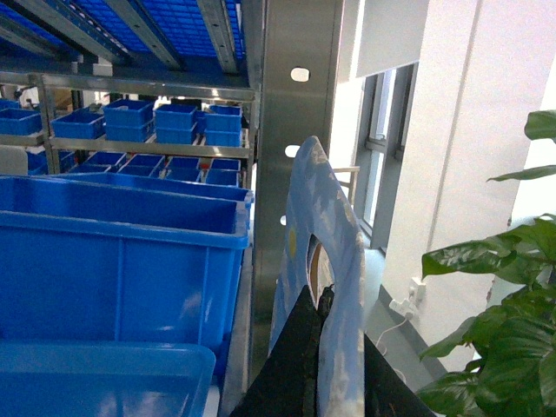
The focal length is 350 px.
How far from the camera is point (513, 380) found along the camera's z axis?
766 millimetres

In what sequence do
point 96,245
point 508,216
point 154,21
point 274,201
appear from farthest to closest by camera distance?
1. point 508,216
2. point 154,21
3. point 96,245
4. point 274,201

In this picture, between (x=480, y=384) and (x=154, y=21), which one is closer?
(x=154, y=21)

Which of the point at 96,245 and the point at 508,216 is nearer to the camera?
the point at 96,245

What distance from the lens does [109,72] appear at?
87.5cm

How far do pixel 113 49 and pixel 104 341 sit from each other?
68.0 centimetres

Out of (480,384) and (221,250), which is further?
(480,384)

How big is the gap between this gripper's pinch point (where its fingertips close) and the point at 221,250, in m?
0.32

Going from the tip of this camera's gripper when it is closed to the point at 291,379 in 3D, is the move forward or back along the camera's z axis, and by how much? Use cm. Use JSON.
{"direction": "back", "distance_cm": 3.6}

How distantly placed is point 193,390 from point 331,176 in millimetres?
371

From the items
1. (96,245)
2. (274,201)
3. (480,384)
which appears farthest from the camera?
(480,384)

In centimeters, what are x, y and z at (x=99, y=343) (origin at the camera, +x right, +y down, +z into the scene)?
(-21.8, 15.1, 40.8)

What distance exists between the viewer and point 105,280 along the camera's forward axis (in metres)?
0.40

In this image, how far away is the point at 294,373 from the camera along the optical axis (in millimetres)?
66

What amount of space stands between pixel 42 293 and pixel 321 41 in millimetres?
402

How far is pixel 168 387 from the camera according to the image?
390 mm

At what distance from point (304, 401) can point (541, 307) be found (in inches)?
39.15

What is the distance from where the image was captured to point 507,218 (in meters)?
1.09

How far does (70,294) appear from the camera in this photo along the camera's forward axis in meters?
0.40

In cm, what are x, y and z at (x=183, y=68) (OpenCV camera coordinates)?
(-25.4, -37.0, 87.4)

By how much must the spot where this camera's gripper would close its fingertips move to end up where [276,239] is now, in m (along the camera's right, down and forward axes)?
(-0.015, -0.005, 0.161)

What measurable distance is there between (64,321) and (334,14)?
1.406ft

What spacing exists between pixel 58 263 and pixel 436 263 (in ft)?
2.72

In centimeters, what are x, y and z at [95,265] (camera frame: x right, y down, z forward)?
(-21.5, 5.7, 39.5)

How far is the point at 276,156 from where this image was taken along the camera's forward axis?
253 millimetres

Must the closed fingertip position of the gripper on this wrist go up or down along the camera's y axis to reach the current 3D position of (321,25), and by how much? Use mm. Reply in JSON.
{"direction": "up", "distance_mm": 151}

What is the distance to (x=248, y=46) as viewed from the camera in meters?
0.58
